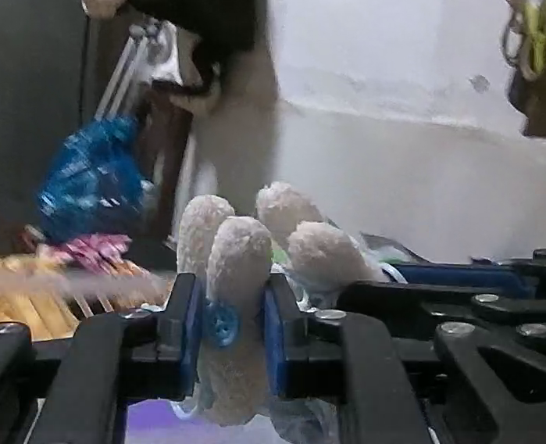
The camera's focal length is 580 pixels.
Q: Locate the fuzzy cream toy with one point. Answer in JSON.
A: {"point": [239, 281]}
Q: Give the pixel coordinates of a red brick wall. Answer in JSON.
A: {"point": null}
